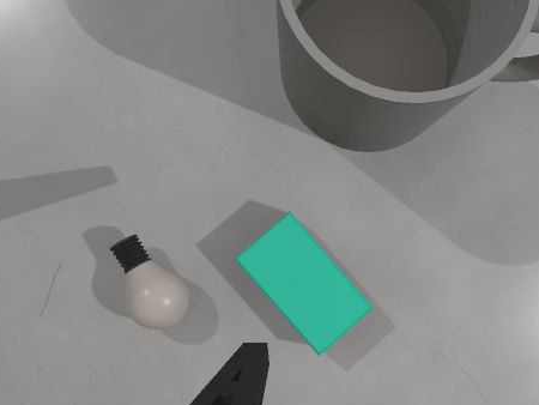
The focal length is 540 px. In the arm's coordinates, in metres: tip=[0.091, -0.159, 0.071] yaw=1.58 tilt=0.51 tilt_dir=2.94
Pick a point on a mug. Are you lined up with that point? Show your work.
Mug: at (413, 60)
Spot straight below the gripper: (367, 282)
Error right in the image ≈ 0.022 m
Error up in the image ≈ 0.098 m
Image right, in the arm's axes = (cos(yaw), sin(yaw)) = (cos(1.58), sin(1.58)) = (-0.009, 1.000)
Image up, in the arm's axes = (-sin(yaw), cos(yaw)) = (-1.000, -0.009)
Move = error right * image right + error up * image up = 0.022 * (-0.009, 1.000) + 0.098 * (-1.000, -0.009) = (-0.098, 0.021) m
New position = tip + move = (0.091, -0.159) + (-0.098, 0.021) = (-0.007, -0.138) m
Distance to move = sqrt((-0.098)^2 + 0.021^2) = 0.100 m
Lined up (within 0.02 m)? 0.100 >= 0.02, so no
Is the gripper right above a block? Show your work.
Block: at (303, 283)
Spot straight below the gripper: (367, 282)
Error right in the image ≈ -0.029 m
Error up in the image ≈ 0.002 m
Image right, in the arm's axes = (cos(yaw), sin(yaw)) = (cos(1.58), sin(1.58)) = (-0.009, 1.000)
Image up, in the arm's axes = (-sin(yaw), cos(yaw)) = (-1.000, -0.009)
Move = error right * image right + error up * image up = -0.029 * (-0.009, 1.000) + 0.002 * (-1.000, -0.009) = (-0.002, -0.029) m
New position = tip + move = (0.091, -0.159) + (-0.002, -0.029) = (0.089, -0.188) m
Distance to move = sqrt((-0.002)^2 + (-0.029)^2) = 0.029 m
Lined up (within 0.02 m)? 0.029 >= 0.02, so no
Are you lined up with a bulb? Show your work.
Bulb: at (150, 286)
Spot straight below the gripper: (367, 282)
Error right in the image ≈ -0.087 m
Error up in the image ≈ 0.002 m
Image right, in the arm's axes = (cos(yaw), sin(yaw)) = (cos(1.58), sin(1.58)) = (-0.009, 1.000)
Image up, in the arm's axes = (-sin(yaw), cos(yaw)) = (-1.000, -0.009)
Move = error right * image right + error up * image up = -0.087 * (-0.009, 1.000) + 0.002 * (-1.000, -0.009) = (-0.001, -0.087) m
New position = tip + move = (0.091, -0.159) + (-0.001, -0.087) = (0.090, -0.246) m
Distance to move = sqrt((-0.001)^2 + (-0.087)^2) = 0.087 m
Lined up (within 0.02 m)? 0.087 >= 0.02, so no
